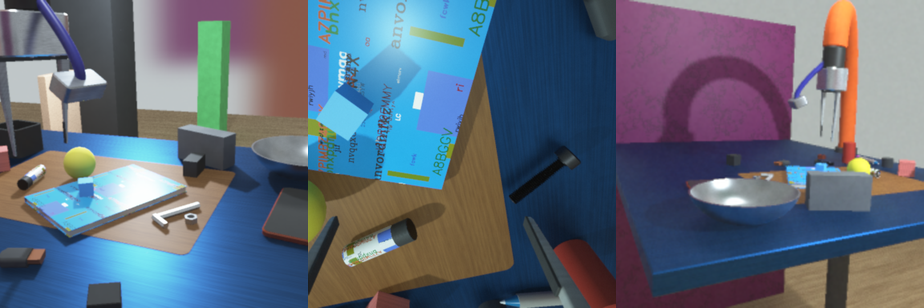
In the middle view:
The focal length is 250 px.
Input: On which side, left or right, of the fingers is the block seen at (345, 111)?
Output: left
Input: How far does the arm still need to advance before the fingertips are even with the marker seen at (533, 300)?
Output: 8.2 cm
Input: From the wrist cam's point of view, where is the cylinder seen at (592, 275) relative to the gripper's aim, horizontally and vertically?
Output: right 14.4 cm, down 12.0 cm
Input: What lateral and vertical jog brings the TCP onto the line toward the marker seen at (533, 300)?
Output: right 11.9 cm, down 20.3 cm
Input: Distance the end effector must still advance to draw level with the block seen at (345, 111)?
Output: 5.8 cm
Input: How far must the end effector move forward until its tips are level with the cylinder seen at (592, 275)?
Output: 5.6 cm
